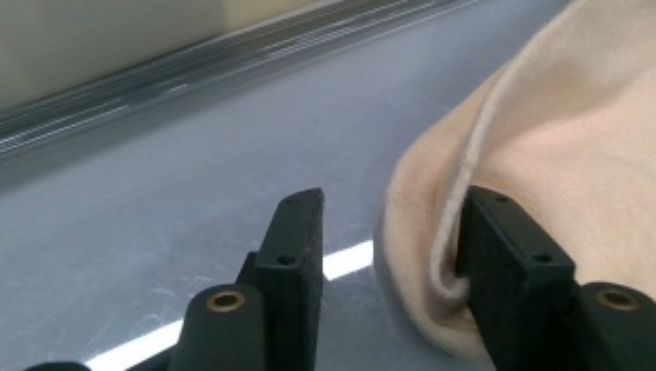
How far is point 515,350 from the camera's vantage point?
7.0 cm

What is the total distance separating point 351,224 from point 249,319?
2.53 inches

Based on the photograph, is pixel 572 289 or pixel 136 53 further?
pixel 136 53

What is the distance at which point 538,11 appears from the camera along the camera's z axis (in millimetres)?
171

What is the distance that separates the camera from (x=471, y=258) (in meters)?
0.09

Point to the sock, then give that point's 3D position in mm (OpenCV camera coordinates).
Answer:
[623, 148], at (70, -9, 106)

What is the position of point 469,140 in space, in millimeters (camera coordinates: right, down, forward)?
(29, -9, 94)

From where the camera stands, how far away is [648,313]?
61 mm

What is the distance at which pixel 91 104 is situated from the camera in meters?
0.14

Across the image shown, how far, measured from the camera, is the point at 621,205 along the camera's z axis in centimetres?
9.6

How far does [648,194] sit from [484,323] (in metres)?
0.05

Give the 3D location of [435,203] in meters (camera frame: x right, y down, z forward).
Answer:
(0.023, 0.004, 0.097)

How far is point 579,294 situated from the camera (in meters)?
0.07

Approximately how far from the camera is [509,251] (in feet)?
0.23

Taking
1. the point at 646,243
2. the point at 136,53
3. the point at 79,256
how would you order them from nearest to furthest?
the point at 646,243 → the point at 79,256 → the point at 136,53

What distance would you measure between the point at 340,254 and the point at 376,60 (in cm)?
7.0

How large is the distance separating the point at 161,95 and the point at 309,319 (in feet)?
0.31

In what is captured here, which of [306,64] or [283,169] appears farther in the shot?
[306,64]
